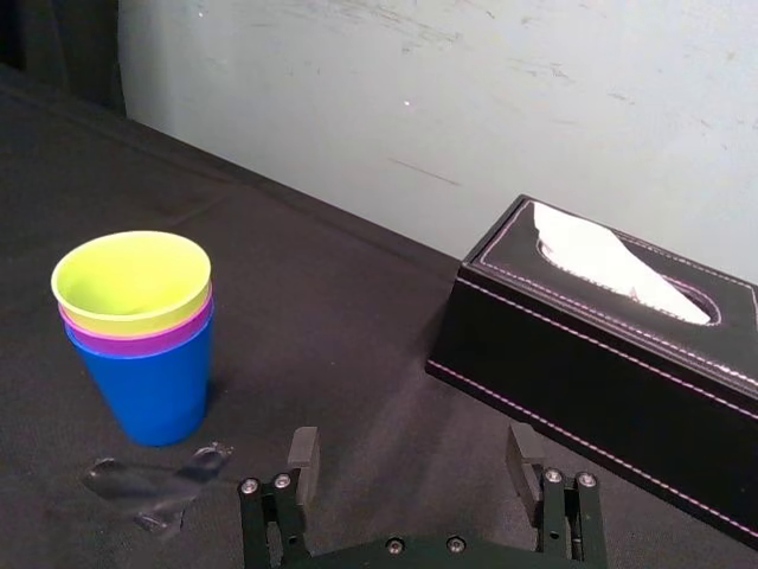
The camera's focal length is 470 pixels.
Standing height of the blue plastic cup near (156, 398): 7.8 centimetres
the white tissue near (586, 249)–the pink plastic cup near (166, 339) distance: 23.9 centimetres
